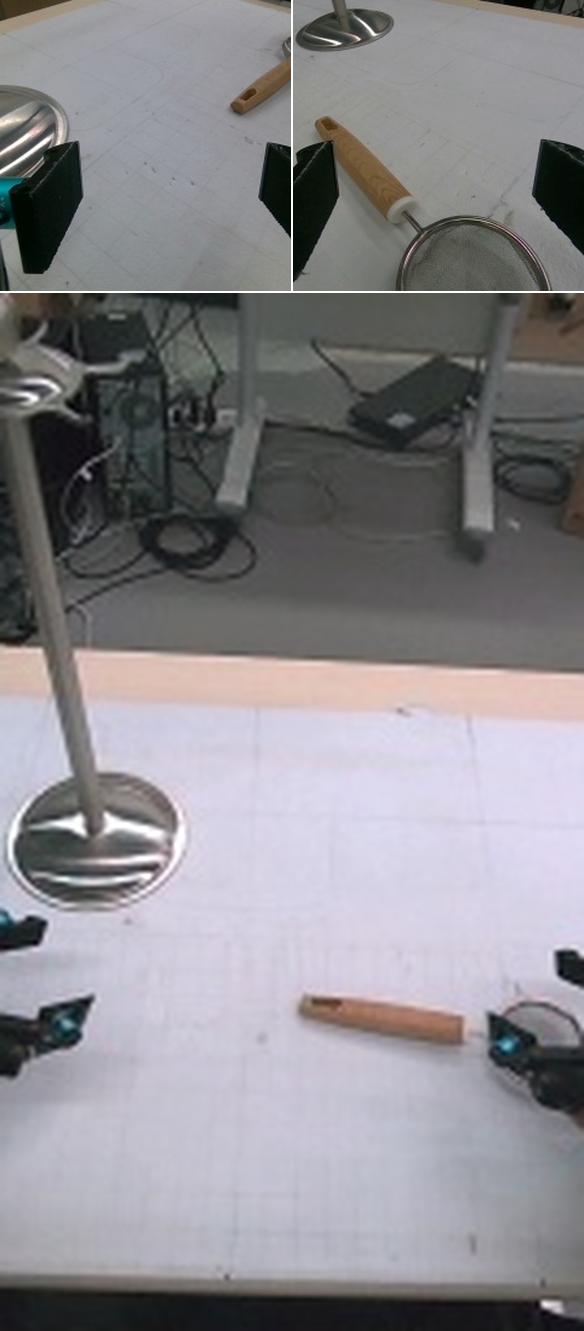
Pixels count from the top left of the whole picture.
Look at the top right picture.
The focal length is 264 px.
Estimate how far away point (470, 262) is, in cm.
13.9
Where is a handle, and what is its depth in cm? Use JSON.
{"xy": [370, 174], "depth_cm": 16.6}
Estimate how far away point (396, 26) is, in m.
0.392
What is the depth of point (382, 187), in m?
0.157
